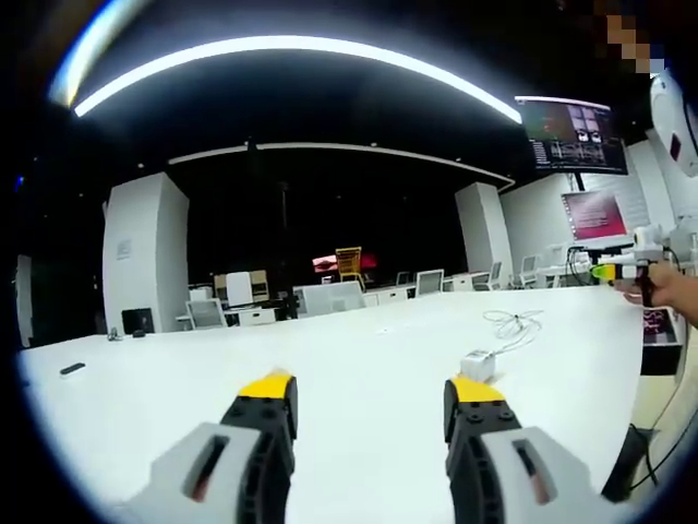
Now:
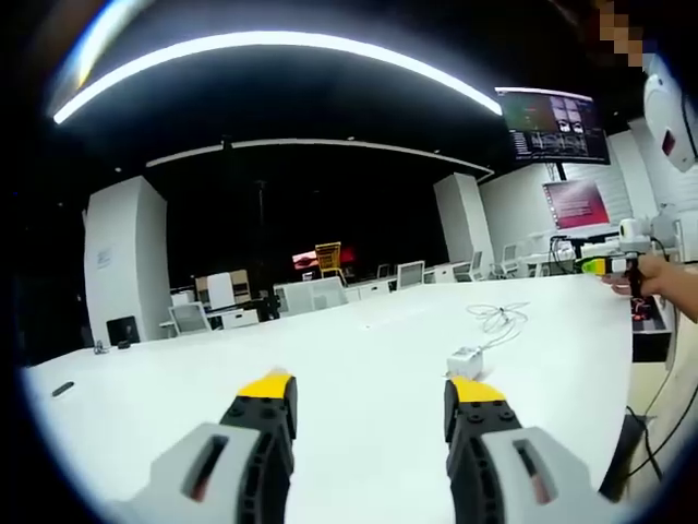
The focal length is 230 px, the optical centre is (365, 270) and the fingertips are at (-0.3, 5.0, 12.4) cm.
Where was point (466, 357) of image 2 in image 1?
[478, 359]
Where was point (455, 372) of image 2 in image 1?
[466, 374]
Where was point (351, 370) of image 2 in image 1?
[363, 369]
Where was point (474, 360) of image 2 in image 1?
[487, 363]
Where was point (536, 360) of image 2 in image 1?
[546, 365]
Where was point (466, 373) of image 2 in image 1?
[477, 376]
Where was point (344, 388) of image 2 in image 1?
[354, 385]
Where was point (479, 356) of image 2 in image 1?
[491, 359]
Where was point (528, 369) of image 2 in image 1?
[538, 373]
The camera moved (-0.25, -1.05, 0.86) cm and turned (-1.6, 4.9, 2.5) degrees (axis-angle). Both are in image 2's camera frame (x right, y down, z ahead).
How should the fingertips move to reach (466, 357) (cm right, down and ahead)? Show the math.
In image 1: (478, 359)
Lens distortion: significant, but it mostly cancels in the depth
With the camera's turn undone = (478, 359) rotated by (1.6, -4.9, -2.5) degrees = (457, 344)
Parallax in y = 344 − 357 = -13 px
Pixels from centre = 344 − 270 = 74 px
Depth = (focal length × move down − pixels from centre × move ahead) / parallax = (230 × (-1.05) − 74 × 0.86) / (-13) = (-241.5 − 63.64) / (-13) = -305.14 / (-13) = 23.5 cm
Right of the camera ≈ 11.6 cm
Down from the camera ≈ 10.1 cm
From the fingertips = (right, down, depth) − fingertips = (11.6, 10.1, 23.5) − (-0.3, 5.0, 12.4) = (11.9, 5.1, 11.1) cm
Between the fingers? no
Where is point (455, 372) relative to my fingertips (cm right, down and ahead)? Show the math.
In image 1: (466, 374)
Lens distortion: significant, but it mostly cancels in the depth
With the camera's turn undone = (466, 374) rotated by (1.6, -4.9, -2.5) degrees = (446, 359)
Parallax in y = 359 − 372 = -13 px
Pixels from centre = 359 − 270 = 89 px
Depth = (focal length × move down − pixels from centre × move ahead) / parallax = (230 × (-1.05) − 89 × 0.86) / (-13) = (-241.5 − 76.54) / (-13) = -318.04 / (-13) = 24.5 cm
Right of the camera ≈ 10.9 cm
Down from the camera ≈ 12.5 cm
From the fingertips = (right, down, depth) − fingertips = (10.9, 12.5, 24.5) − (-0.3, 5.0, 12.4) = (11.2, 7.5, 12.1) cm
Between the fingers? no
